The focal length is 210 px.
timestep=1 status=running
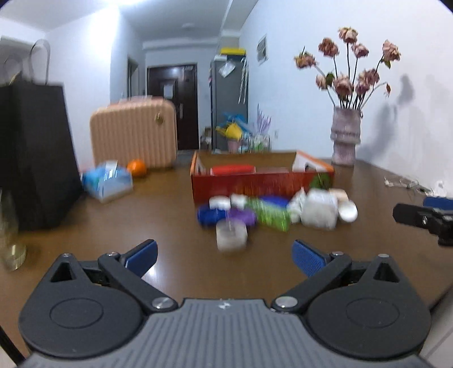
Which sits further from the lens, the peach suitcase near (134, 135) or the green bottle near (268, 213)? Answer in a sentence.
Between the green bottle near (268, 213) and the peach suitcase near (134, 135), the more distant from the lens is the peach suitcase.

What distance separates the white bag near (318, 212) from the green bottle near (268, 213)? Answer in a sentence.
The segment joining the white bag near (318, 212) and the green bottle near (268, 213) has a length of 3.4 inches.

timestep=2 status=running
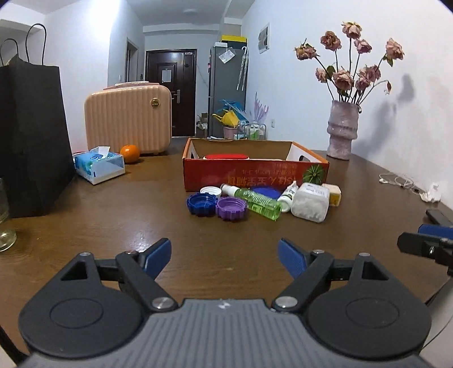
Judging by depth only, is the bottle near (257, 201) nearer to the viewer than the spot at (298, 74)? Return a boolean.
true

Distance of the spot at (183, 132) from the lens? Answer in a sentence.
In this image, the depth of the spot at (183, 132) is roughly 189.1 inches.

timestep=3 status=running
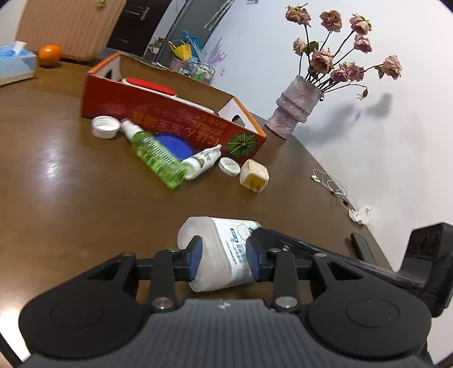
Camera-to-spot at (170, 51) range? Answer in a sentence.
The spot at (170, 51) has a depth from the camera of 95.1 inches.

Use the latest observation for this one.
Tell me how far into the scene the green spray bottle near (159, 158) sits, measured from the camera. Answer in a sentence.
The camera sees the green spray bottle near (159, 158) at a depth of 9.6 inches.

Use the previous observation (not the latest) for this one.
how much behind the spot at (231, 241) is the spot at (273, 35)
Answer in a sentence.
The difference in camera distance, the spot at (273, 35) minus the spot at (231, 241), is 57.7 inches.

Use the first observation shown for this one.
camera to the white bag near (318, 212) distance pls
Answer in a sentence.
The range from the camera to the white bag near (318, 212) is 13.2 inches.

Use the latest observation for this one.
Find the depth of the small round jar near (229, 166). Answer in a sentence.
Relative to the camera, the small round jar near (229, 166) sits at a depth of 14.1 inches.

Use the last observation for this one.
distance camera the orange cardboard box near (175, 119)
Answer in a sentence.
Measured from the camera, the orange cardboard box near (175, 119) is 12.2 inches away.

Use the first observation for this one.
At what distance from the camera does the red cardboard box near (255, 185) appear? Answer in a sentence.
The red cardboard box near (255, 185) has a depth from the camera of 16.9 inches.

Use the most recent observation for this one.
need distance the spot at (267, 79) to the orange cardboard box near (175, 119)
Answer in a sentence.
Measured in 3D, the distance from the spot at (267, 79) to the orange cardboard box near (175, 119) is 45.9 inches.

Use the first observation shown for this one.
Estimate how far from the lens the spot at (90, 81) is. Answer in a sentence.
The distance between the lens and the spot at (90, 81) is 85.8 inches.

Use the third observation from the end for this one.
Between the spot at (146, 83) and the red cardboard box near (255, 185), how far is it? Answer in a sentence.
Measured point to point, the red cardboard box near (255, 185) and the spot at (146, 83) are 192.4 inches apart.

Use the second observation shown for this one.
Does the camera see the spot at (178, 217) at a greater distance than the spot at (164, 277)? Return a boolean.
true

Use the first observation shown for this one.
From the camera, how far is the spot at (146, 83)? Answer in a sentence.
The spot at (146, 83) appears at a camera distance of 166.3 inches.

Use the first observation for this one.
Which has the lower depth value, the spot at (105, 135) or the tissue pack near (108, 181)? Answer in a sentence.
Of the two, the spot at (105, 135) and the tissue pack near (108, 181), the one nearest the camera is the tissue pack near (108, 181).

